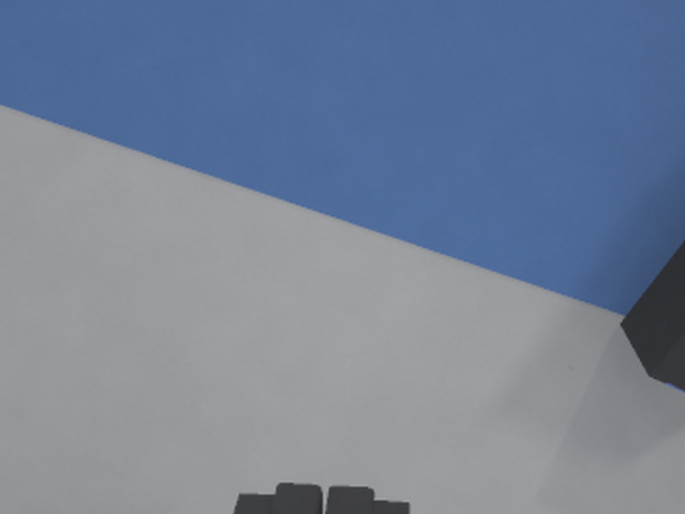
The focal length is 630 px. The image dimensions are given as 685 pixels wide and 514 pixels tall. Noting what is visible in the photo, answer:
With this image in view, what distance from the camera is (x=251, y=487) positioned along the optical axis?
19.8 centimetres

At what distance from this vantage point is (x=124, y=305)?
0.575ft

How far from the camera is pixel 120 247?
16.8cm

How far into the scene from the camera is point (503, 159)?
0.479 feet

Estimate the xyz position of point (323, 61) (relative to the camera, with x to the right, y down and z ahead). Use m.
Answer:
(-0.004, -0.043, 0.142)

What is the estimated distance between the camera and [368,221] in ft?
0.513

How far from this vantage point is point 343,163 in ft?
0.495

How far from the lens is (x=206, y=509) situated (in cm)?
20.4

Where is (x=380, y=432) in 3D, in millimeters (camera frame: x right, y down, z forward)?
(11, 52, 184)

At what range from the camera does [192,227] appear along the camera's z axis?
0.535 feet

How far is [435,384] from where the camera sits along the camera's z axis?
6.88 inches
